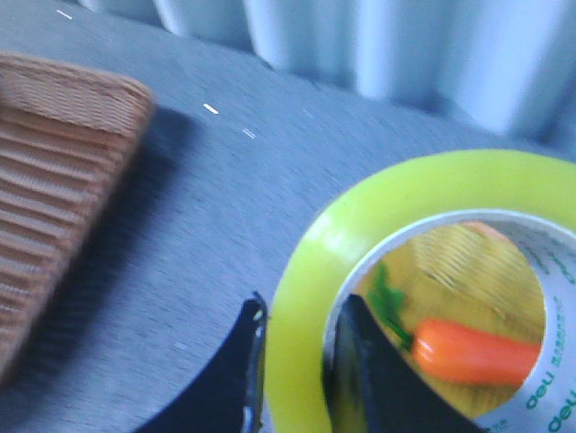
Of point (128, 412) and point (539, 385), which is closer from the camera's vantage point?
point (539, 385)

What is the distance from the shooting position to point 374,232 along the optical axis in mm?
97

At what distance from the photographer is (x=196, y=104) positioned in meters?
0.513

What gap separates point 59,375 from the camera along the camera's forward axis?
1.236 feet

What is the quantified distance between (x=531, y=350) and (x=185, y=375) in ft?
0.857

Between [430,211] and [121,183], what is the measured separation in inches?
16.53

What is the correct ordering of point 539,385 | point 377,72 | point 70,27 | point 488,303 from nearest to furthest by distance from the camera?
point 539,385 → point 488,303 → point 377,72 → point 70,27

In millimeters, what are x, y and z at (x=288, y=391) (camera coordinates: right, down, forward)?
(0, 34, 88)

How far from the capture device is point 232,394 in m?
0.072

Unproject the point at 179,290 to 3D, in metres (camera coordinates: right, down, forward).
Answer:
(-0.097, 0.066, 0.404)

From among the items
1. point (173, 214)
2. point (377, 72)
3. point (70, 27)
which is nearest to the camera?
point (173, 214)

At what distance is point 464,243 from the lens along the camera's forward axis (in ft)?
1.157

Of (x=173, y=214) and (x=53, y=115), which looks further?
(x=53, y=115)

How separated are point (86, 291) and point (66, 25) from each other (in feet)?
1.272

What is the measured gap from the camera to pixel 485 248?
1.135 feet

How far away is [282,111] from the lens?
19.61 inches

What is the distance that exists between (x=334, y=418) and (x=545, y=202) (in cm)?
6.5

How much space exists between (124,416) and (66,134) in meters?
0.300

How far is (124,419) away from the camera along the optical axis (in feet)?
1.170

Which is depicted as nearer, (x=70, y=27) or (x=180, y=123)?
(x=180, y=123)

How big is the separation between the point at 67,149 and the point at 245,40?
0.248m

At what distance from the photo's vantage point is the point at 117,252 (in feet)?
1.404

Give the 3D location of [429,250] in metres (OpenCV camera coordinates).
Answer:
(0.117, 0.028, 0.370)
